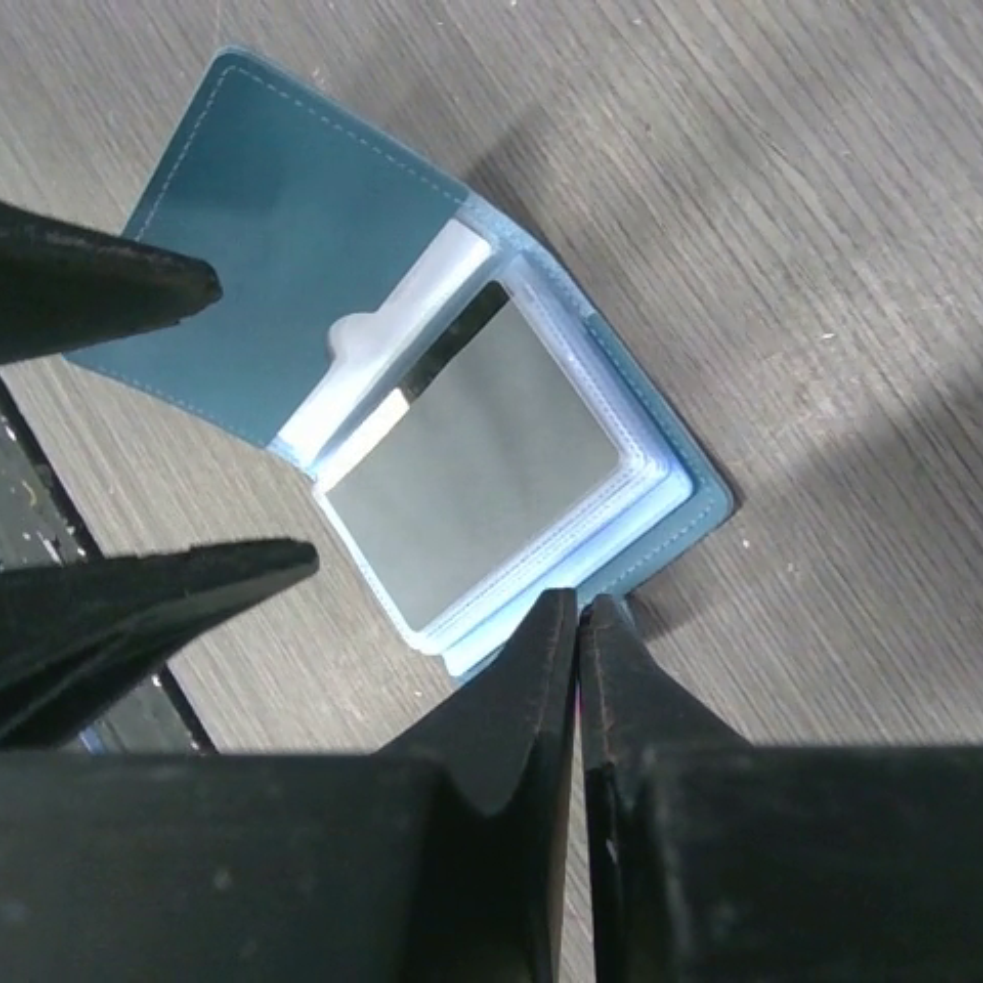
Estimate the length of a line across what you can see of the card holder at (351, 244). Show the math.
Real span ~ 14.2 cm
Edge pixels: (156, 176), (639, 581)
Apparent span = sqrt((639 - 156)**2 + (581 - 176)**2) = 630 px
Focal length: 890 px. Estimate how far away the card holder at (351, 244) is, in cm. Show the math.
Distance from the camera = focal length * real span / apparent span = 890 * 14.2 / 630 = 20.1 cm
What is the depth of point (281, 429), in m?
0.252
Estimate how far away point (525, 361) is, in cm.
20.7
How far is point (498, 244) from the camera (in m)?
0.208
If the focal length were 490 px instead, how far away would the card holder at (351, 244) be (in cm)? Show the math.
Distance from the camera = focal length * real span / apparent span = 490 * 14.2 / 630 = 11.0 cm
